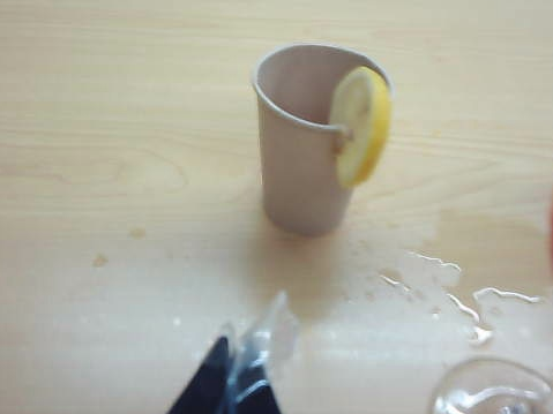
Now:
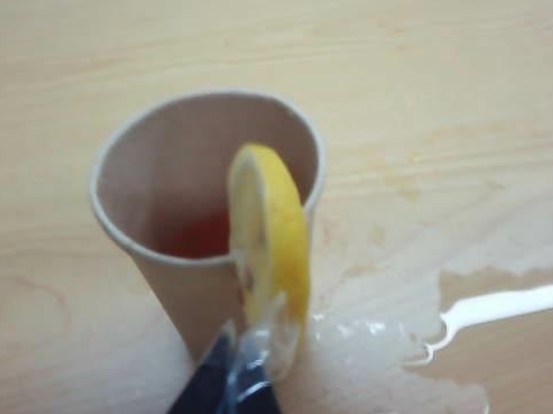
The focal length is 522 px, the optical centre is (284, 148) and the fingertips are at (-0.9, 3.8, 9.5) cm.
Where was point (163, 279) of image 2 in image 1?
[286, 137]
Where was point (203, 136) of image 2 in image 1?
[310, 73]
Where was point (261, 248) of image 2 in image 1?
[365, 114]
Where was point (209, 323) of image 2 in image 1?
[298, 177]
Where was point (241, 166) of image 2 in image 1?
[352, 79]
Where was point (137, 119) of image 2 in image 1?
[278, 50]
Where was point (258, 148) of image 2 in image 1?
[364, 69]
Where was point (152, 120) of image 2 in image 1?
[285, 53]
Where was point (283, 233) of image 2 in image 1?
[377, 103]
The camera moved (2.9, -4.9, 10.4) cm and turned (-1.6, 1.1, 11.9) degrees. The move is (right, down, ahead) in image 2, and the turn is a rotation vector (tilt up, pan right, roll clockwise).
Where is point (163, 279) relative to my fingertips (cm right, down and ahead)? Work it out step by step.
Match in image 1: (286, 137)
Lens distortion: small
Without the rotation = (286, 137) rotated by (1.6, -1.1, -11.9) degrees = (272, 123)
Parallax in y = 123 - 279 = -156 px
Pixels from centre = 123 - 148 = -25 px
Depth = (focal length × move down - pixels from centre × move ahead) / parallax = (522 × (-4.9) - (-25) × 10.4) / (-156) = (-2557.8 - (-260)) / (-156) = -2297.8 / (-156) = 14.7 cm
Right of the camera = (x - centre x) × depth / focal length = (163 - 284) × 14.7 / 522 = -3.4 cm
Down from the camera = (y - centre y) × depth / focal length = (279 - 148) × 14.7 / 522 = 3.7 cm
From the fingertips = (right, down, depth) - fingertips = (-3.4, 3.7, 14.7) - (-0.9, 3.8, 9.5) = (-2.5, -0.1, 5.2) cm
Between the fingers? no
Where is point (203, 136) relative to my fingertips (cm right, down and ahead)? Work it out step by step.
Match in image 1: (310, 73)
Lens distortion: small
Without the rotation = (310, 73) rotated by (1.6, -1.1, -11.9) degrees = (283, 55)
Parallax in y = 55 - 136 = -81 px
Pixels from centre = 55 - 148 = -93 px
Depth = (focal length × move down - pixels from centre × move ahead) / parallax = (522 × (-4.9) - (-93) × 10.4) / (-81) = (-2557.8 - (-967.2)) / (-81) = -1590.6 / (-81) = 19.6 cm
Right of the camera = (x - centre x) × depth / focal length = (203 - 284) × 19.6 / 522 = -3.0 cm
Down from the camera = (y - centre y) × depth / focal length = (136 - 148) × 19.6 / 522 = -0.5 cm
From the fingertips = (right, down, depth) - fingertips = (-3.0, -0.5, 19.6) - (-0.9, 3.8, 9.5) = (-2.1, -4.3, 10.1) cm
Between the fingers? no
